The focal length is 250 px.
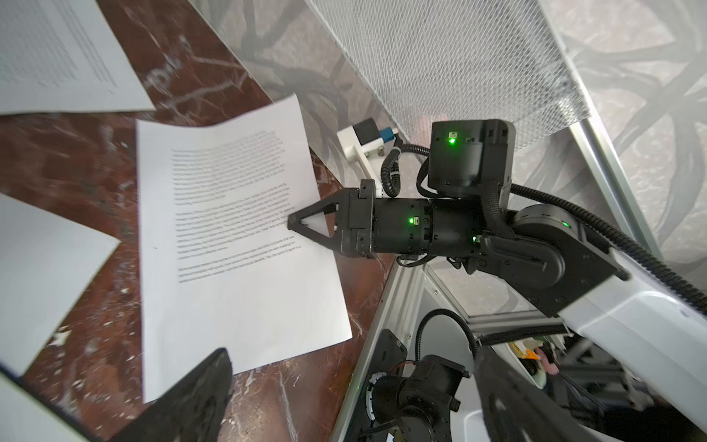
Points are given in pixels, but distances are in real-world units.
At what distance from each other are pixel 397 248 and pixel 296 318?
0.13 m

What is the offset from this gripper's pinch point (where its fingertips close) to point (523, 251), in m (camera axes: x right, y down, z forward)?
(0.128, -0.029, 0.091)

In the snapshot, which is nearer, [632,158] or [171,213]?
[171,213]

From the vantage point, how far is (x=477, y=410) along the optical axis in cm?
26.9

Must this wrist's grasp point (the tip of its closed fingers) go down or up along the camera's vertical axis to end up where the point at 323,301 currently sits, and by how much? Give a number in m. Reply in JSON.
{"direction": "down", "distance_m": 0.031}

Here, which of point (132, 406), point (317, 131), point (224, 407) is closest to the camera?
point (224, 407)

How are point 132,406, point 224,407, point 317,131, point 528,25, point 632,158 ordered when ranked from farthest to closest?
point 317,131
point 632,158
point 528,25
point 132,406
point 224,407

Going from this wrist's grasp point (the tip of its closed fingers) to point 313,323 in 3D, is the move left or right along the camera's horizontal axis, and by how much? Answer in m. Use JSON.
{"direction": "left", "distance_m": 0.041}

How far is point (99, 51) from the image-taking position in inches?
12.13

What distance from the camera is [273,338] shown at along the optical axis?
0.26 meters

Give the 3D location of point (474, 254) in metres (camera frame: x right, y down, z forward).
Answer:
(0.118, 0.031, 0.241)

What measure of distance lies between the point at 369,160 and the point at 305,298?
0.16 m

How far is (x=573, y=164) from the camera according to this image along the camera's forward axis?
0.38 metres

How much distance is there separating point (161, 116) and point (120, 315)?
0.765 feet

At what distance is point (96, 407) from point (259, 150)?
0.914 feet

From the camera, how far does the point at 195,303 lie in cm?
27.6

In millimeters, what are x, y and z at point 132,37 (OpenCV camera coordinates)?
(-302, -234, 340)

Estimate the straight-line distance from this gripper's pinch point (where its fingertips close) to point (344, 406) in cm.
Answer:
33.7

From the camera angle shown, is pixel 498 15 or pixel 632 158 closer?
pixel 498 15

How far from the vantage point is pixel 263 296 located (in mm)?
273

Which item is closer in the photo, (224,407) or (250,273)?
(224,407)

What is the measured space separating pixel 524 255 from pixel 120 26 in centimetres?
53.9

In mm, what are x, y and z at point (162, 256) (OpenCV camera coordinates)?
(-214, 39, 280)

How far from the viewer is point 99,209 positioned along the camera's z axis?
260 millimetres

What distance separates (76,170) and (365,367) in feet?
1.42

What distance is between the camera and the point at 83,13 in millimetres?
310

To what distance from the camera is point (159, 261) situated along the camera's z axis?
0.28 metres
